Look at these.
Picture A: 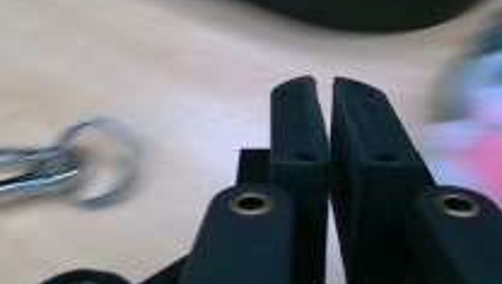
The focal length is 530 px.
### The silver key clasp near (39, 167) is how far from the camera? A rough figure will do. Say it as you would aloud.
eighteen centimetres

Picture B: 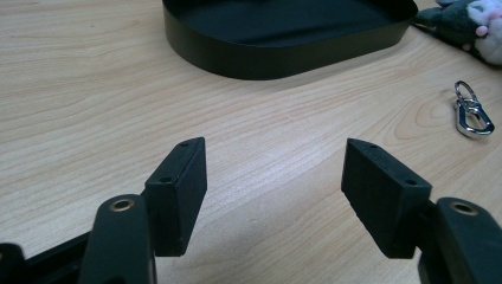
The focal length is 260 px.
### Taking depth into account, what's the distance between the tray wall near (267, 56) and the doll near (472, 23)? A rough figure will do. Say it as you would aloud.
twenty-five centimetres

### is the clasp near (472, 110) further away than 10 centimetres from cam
yes

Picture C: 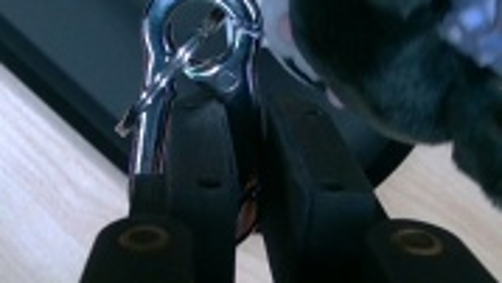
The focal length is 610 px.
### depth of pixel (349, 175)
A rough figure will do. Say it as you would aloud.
eight centimetres

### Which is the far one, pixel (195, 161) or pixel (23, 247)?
pixel (23, 247)

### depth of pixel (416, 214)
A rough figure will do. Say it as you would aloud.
thirty centimetres

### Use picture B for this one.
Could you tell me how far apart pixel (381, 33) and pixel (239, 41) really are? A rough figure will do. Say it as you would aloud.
fourteen centimetres

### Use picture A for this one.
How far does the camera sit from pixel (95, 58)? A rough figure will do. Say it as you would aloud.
twenty-one centimetres

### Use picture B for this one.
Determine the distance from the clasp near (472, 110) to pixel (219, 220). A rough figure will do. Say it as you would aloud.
twenty-three centimetres

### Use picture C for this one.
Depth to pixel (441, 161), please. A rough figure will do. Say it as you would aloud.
thirty centimetres

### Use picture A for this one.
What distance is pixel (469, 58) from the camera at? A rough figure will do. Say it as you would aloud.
nineteen centimetres

